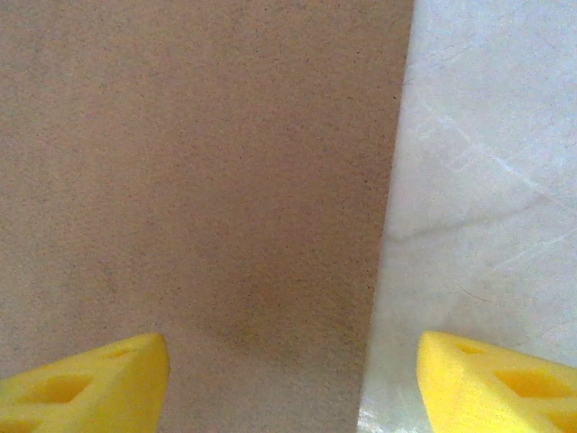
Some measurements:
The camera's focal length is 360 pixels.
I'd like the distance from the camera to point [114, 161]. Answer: 4.6 inches
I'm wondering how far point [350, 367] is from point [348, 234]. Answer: 1.5 inches
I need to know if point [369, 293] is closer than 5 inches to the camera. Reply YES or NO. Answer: YES
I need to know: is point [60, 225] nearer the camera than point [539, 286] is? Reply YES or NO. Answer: NO
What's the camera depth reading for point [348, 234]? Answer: 3.8 inches
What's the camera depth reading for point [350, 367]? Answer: 3.9 inches
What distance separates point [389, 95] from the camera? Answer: 3.5 inches
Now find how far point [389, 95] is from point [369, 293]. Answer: 2.0 inches
